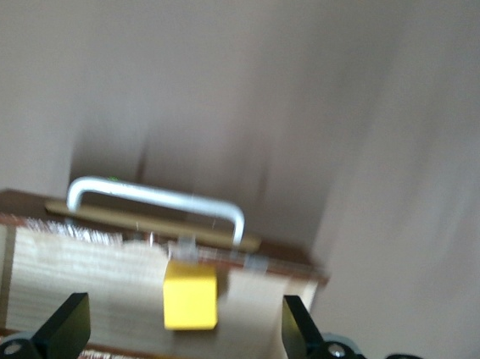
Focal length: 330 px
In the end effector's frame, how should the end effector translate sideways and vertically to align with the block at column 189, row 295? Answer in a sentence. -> It's 0.8 cm left and 6.5 cm down in the gripper's frame.
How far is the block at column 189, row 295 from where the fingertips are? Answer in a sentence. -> That's about 15.9 cm.
